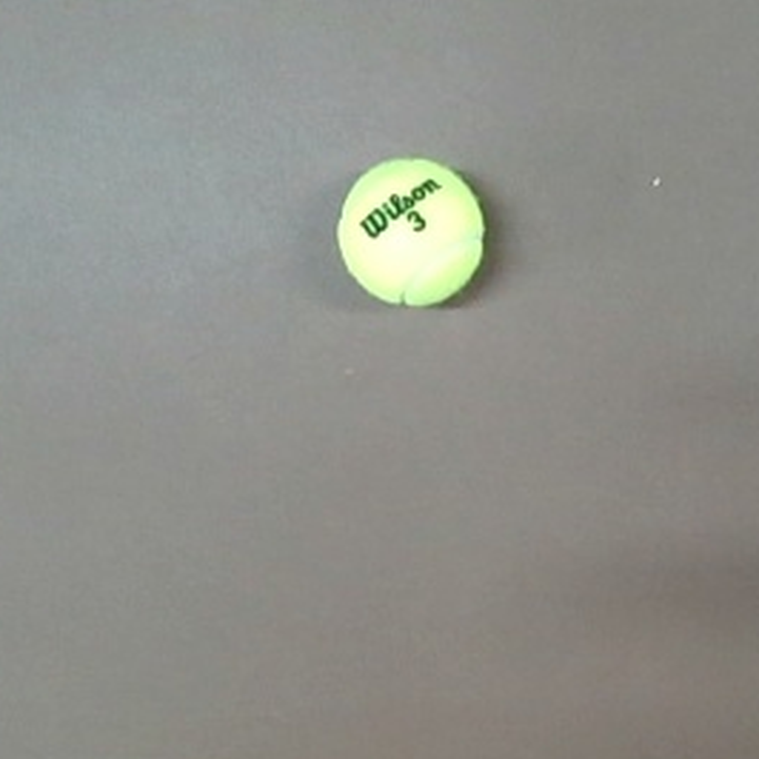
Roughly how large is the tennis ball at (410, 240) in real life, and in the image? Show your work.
True size ≈ 6.5 cm
Endpoints: (410, 158), (410, 303)
Size in pixels = 303 - 158 = 145 px
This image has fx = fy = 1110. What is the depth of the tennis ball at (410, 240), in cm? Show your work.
Depth = focal length * true size / size in pixels = 1110 * 6.5 / 145 = 49.8 cm
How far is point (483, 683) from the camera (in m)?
0.614
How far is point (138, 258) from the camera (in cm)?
56.7
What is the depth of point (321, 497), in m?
0.593
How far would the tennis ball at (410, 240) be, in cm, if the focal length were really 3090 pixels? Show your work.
Depth = focal length * true size / size in pixels = 3090 * 6.5 / 145 = 138.5 cm
